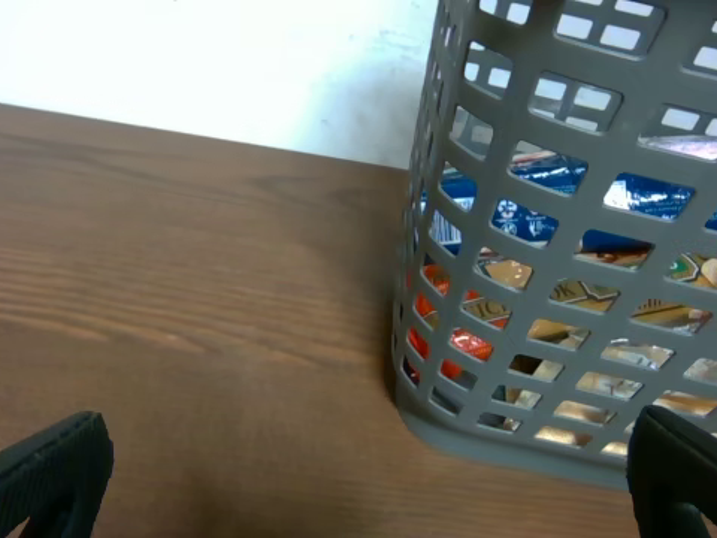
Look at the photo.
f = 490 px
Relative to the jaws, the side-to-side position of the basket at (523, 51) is 6 cm to the right.
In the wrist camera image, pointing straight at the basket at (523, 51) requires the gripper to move up.
